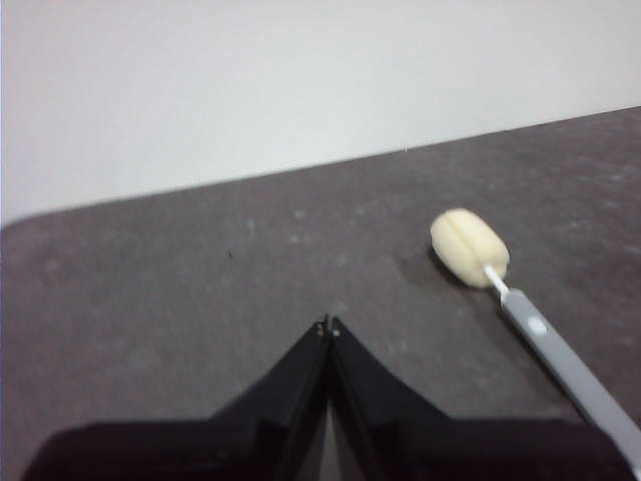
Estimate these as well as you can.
Question: How far is the spot at column 415, row 84 from where the picture was taken in cm? Format: JSON
Answer: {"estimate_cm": 76.3}

Question: Is the gap between the camera and the cup brush located at column 521, row 312 smaller than 83cm? Format: JSON
Answer: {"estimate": true}

Question: What depth would a depth sensor at the camera report for the spot at column 368, row 446 in cm? Format: JSON
Answer: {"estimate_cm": 7.5}

